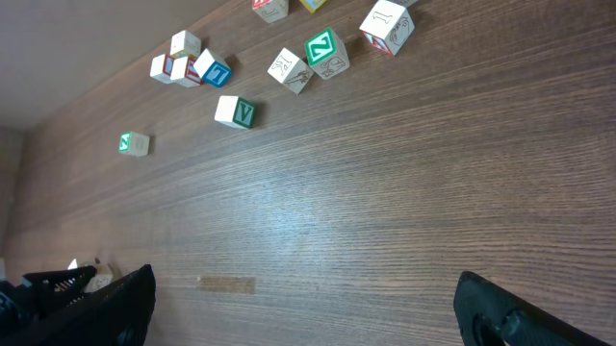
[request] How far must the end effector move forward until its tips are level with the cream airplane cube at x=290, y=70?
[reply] 25 centimetres
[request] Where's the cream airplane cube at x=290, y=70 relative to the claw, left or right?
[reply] left
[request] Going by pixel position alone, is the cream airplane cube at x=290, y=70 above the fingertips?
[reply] yes
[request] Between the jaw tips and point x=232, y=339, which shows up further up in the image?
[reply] the jaw tips
